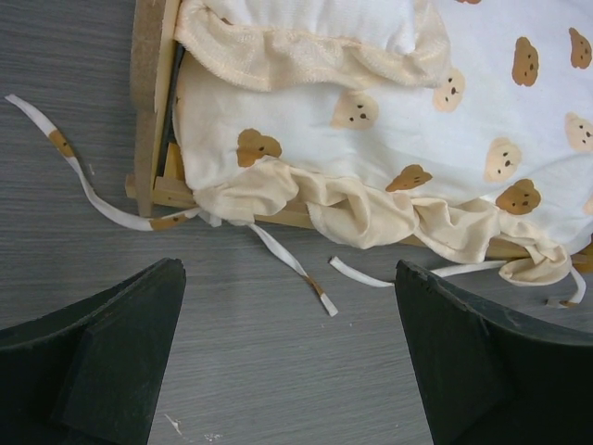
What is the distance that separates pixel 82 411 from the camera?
0.256ft

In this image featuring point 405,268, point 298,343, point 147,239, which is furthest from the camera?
point 298,343

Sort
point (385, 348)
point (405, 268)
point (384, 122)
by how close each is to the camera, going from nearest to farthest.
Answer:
point (405, 268) → point (384, 122) → point (385, 348)

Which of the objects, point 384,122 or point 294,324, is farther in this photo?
point 294,324

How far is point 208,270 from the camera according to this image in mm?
357

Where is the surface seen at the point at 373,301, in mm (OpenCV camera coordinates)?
(88, 89, 418)

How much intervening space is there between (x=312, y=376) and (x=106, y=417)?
317mm

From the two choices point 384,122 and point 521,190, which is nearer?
point 384,122

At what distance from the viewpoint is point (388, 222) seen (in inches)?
12.25

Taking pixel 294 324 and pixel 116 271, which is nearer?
pixel 116 271

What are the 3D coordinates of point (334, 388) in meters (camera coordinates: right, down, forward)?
(0.040, 0.174, 0.384)

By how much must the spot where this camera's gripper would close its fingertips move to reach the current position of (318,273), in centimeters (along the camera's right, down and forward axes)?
(2.6, 3.5, 24.9)

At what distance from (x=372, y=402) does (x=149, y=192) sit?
322mm

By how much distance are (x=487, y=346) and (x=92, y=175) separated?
1.151 feet

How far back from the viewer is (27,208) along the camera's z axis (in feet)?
1.02

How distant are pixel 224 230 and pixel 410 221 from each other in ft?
0.59

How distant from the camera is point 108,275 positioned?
325 millimetres

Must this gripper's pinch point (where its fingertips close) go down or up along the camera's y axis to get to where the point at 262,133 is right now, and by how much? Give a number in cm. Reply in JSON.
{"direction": "up", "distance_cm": 7.9}

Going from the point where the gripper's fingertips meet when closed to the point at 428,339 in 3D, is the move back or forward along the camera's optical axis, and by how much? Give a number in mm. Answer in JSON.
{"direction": "back", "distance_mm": 35}

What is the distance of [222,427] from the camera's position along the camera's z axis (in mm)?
339

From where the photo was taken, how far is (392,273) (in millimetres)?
432

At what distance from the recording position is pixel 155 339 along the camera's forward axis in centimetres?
11.8

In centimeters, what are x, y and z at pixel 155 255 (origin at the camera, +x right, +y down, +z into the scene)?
(-13.4, 2.9, 34.2)

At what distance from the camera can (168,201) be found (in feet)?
0.95

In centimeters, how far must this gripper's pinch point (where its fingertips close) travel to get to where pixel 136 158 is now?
11.2

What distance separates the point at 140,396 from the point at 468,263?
30.2 centimetres

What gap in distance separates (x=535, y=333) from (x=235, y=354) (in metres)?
0.32
